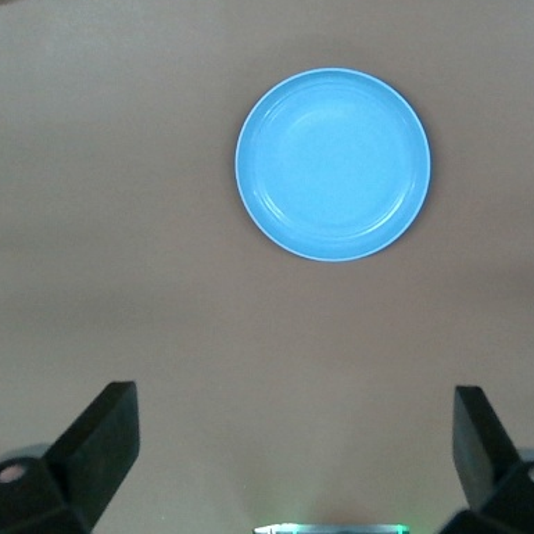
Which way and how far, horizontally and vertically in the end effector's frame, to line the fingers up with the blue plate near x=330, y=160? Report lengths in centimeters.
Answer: Right 0.9cm and up 5.8cm.
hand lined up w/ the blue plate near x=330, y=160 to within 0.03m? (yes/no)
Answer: No.
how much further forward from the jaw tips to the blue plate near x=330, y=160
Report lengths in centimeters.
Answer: 41.4cm.
